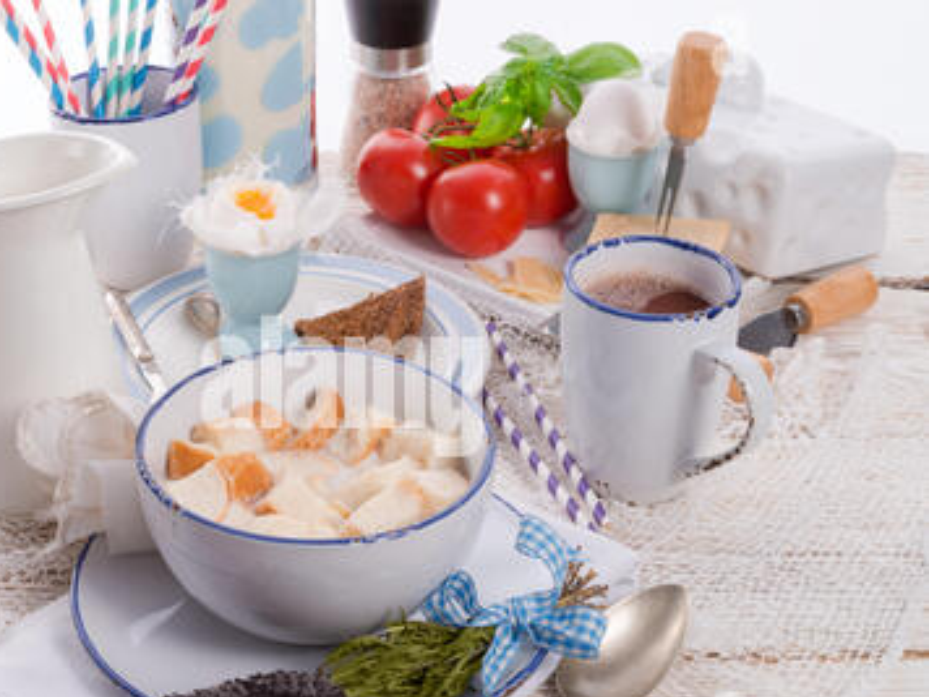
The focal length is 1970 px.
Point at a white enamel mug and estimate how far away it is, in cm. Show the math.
Location: (656, 369)
Endpoints: (651, 236), (658, 499)
Span in pixels = √((658 − 651)² + (499 − 236)²) = 263 px
Real span ≈ 11.7 cm
Depth = focal length × real span ÷ span in pixels = 1970 × 11.7 ÷ 263 = 87.6 cm
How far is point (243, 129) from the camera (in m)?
1.118
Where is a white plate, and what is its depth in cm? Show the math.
Location: (217, 653)
Endpoints: (82, 643), (630, 586)
Span in pixels = √((630 − 82)² + (643 − 586)²) = 551 px
Real span ≈ 21.9 cm
Depth = focal length × real span ÷ span in pixels = 1970 × 21.9 ÷ 551 = 78.3 cm
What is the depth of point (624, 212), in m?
1.106
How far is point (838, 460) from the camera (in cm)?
92.6
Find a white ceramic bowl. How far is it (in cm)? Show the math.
Location: (314, 567)
Endpoints: (152, 531), (491, 471)
Span in pixels = √((491 − 152)² + (531 − 471)²) = 344 px
Real span ≈ 13.2 cm
Depth = focal length × real span ÷ span in pixels = 1970 × 13.2 ÷ 344 = 75.6 cm
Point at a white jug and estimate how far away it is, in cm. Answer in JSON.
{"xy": [6, 298], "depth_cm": 84.2}
